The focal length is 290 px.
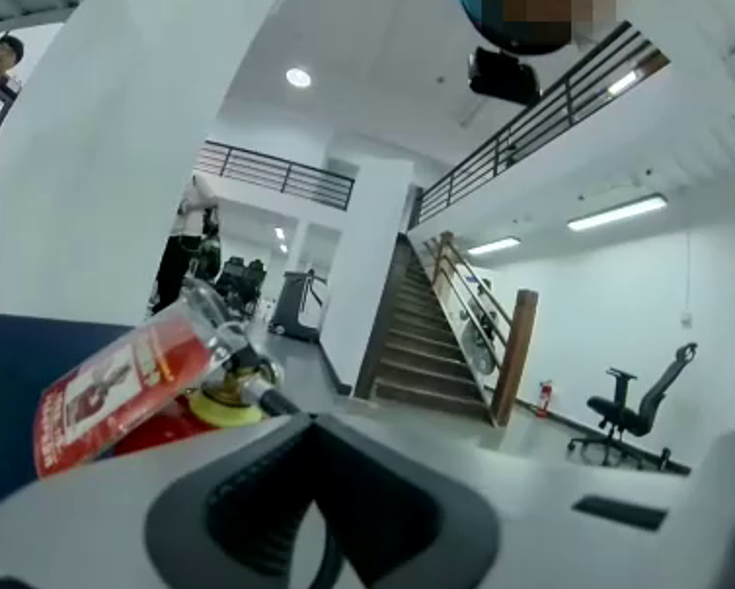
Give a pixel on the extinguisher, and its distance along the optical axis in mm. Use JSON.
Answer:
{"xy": [114, 391], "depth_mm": 128}

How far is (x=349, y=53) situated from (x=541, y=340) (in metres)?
5.402

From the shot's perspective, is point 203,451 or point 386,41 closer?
point 203,451

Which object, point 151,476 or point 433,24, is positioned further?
point 433,24

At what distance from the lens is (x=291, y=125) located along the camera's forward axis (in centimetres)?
547.9

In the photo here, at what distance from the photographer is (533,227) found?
379.4cm

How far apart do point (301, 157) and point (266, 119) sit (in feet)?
3.848

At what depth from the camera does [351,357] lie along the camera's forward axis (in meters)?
2.480

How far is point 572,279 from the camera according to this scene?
343.3cm

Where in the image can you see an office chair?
[640,408]

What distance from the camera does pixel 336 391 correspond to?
233.7 centimetres

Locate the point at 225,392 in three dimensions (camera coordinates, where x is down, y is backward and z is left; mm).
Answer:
(64, -169, 88)

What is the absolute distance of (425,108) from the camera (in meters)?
5.312

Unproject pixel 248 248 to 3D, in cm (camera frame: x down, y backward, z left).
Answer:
(-88.2, -533.8, 229.2)

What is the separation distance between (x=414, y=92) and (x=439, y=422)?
18.052ft

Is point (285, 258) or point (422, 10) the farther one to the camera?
point (285, 258)

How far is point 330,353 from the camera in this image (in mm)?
3212

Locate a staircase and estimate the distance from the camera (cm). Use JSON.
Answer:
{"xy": [445, 328], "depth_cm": 354.8}

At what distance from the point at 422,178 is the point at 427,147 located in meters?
0.656

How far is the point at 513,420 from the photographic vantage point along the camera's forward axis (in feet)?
9.063
